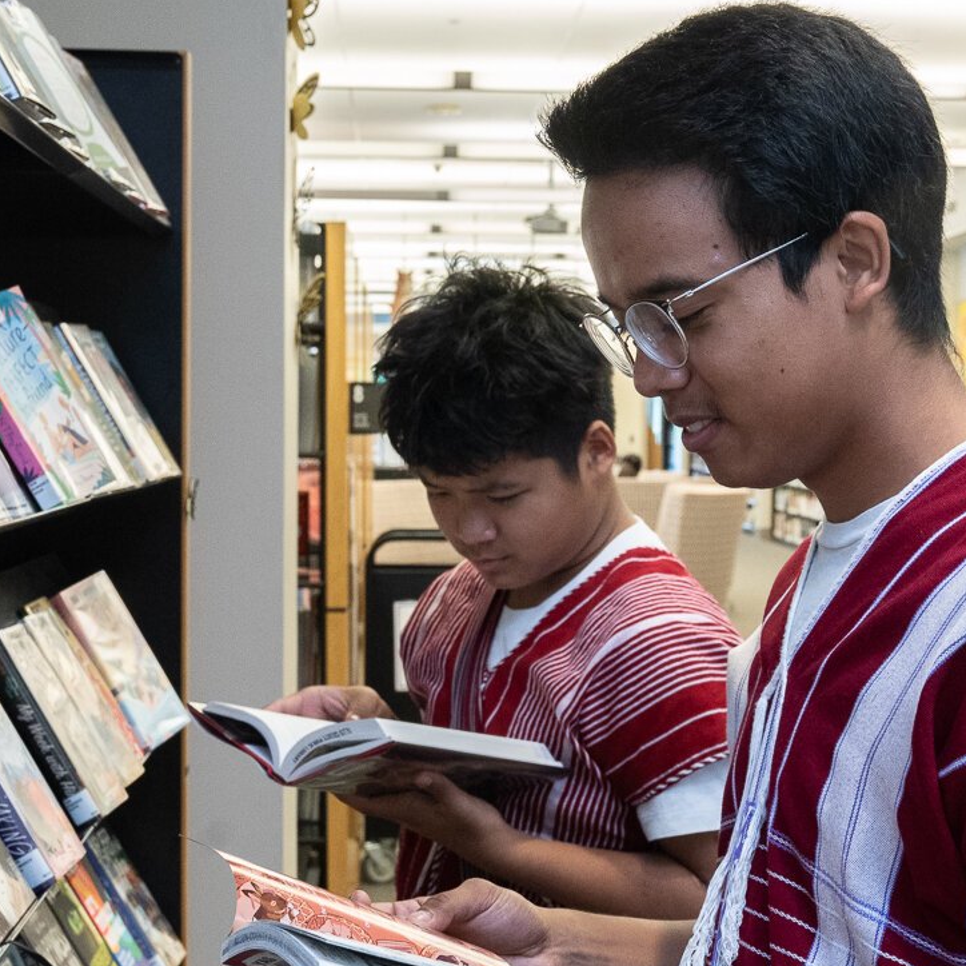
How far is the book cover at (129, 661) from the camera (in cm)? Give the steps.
Endpoints: (76, 582), (169, 737)
Physical size ~ 21.5 cm
Size in the image = sqrt((169 - 76)**2 + (737 - 582)**2) = 181 px
Focal length ~ 1880 px
Distance from the camera = focal length * physical size / size in the image = 1880 * 21.5 / 181 = 223.3 cm
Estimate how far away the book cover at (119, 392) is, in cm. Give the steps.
Endpoints: (72, 323), (162, 478)
Physical size ~ 22.0 cm
Size in the image = sqrt((162 - 72)**2 + (478 - 323)**2) = 179 px
Distance from the camera = focal length * physical size / size in the image = 1880 * 22.0 / 179 = 231.1 cm
